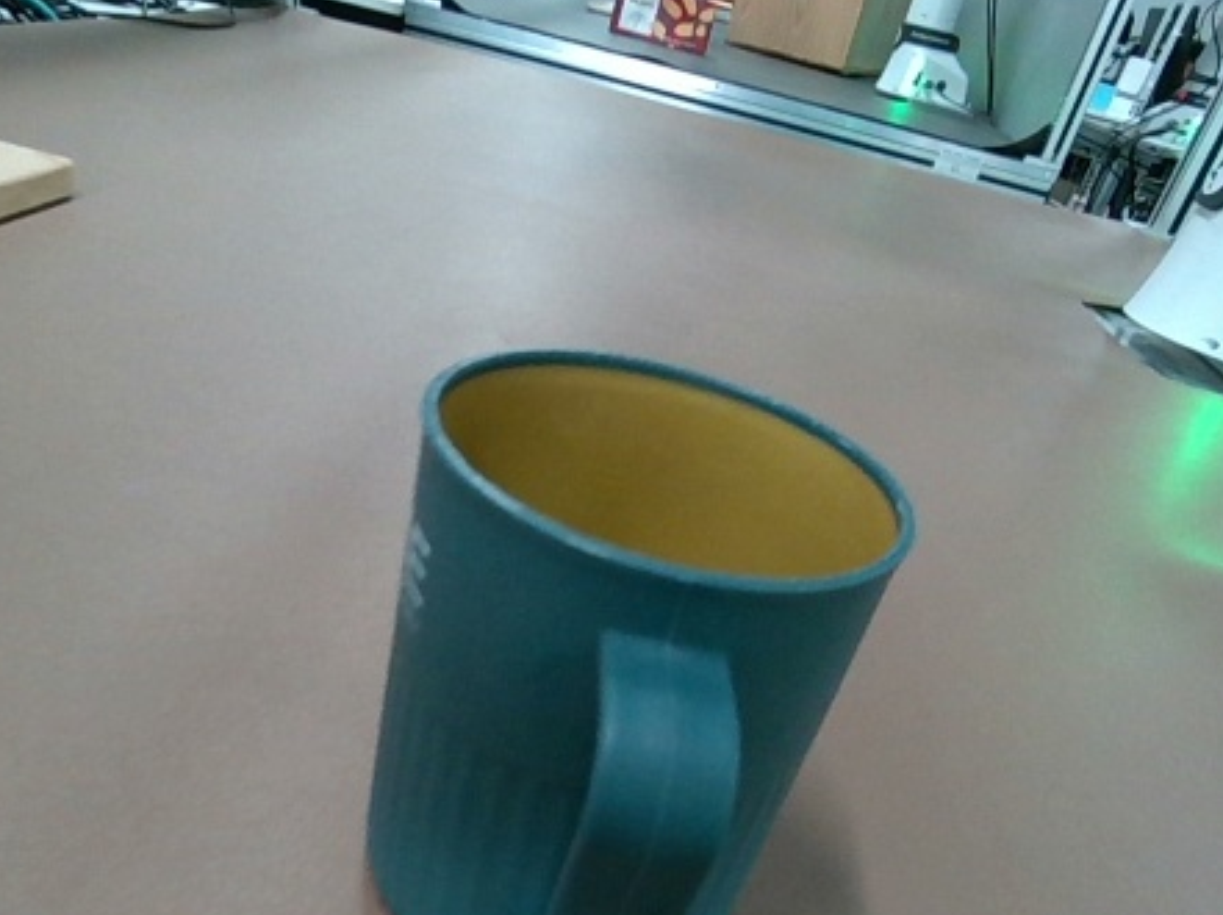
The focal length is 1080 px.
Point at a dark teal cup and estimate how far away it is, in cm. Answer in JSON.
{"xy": [603, 733], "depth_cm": 13.1}
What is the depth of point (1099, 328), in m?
0.784
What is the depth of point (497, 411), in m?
0.188
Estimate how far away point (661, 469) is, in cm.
20.9
